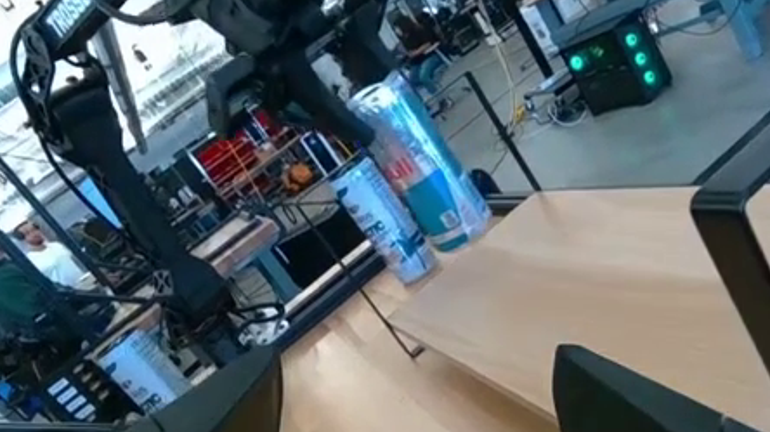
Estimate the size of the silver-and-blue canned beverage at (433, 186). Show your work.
Physical size ≈ 13.6 cm
Edges: (370, 87), (468, 241)
Apparent size = sqrt((468 - 370)^2 + (241 - 87)^2) = 183 px
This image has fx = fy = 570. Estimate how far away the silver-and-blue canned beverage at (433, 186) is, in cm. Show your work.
Distance = focal length * physical size / apparent size = 570 * 13.6 / 183 = 42.4 cm
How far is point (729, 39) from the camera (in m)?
3.160
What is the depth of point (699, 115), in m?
2.567
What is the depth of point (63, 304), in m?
2.313
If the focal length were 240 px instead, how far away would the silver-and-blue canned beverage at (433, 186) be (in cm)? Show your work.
Distance = focal length * physical size / apparent size = 240 * 13.6 / 183 = 17.8 cm
